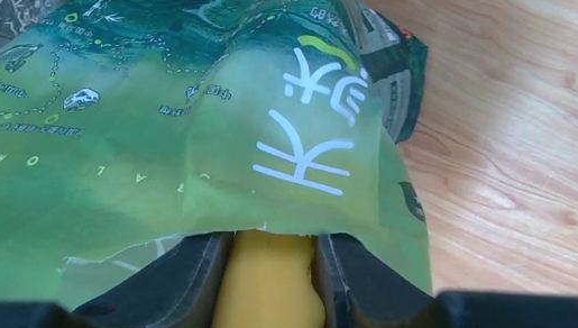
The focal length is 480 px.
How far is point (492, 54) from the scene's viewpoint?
287mm

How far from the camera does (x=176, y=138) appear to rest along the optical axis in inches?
6.39

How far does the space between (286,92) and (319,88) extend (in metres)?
0.01

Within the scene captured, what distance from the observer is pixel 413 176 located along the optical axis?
0.32 metres

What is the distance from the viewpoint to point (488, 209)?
0.31m

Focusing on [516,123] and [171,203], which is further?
[516,123]

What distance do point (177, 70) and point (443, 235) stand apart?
21.8cm

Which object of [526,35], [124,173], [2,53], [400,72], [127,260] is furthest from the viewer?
[526,35]

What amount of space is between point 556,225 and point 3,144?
0.30 meters

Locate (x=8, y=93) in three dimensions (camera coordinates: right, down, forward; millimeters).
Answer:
(-109, -27, 182)

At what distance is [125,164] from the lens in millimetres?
154

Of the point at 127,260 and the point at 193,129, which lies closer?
the point at 127,260

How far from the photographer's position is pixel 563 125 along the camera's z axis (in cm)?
28.5

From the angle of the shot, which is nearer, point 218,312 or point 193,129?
point 218,312

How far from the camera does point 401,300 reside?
77 millimetres

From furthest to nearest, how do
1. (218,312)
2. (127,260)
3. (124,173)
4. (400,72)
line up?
(400,72) → (124,173) → (127,260) → (218,312)

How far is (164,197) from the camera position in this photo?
144 millimetres

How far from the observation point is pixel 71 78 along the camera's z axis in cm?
18.9

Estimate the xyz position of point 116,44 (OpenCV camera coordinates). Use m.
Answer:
(-0.074, -0.051, 0.201)

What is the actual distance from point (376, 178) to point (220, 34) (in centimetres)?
9.8

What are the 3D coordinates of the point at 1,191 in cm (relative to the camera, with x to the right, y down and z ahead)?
(-9.2, 0.9, 15.0)

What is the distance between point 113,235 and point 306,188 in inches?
2.26

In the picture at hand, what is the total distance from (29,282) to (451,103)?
0.834ft
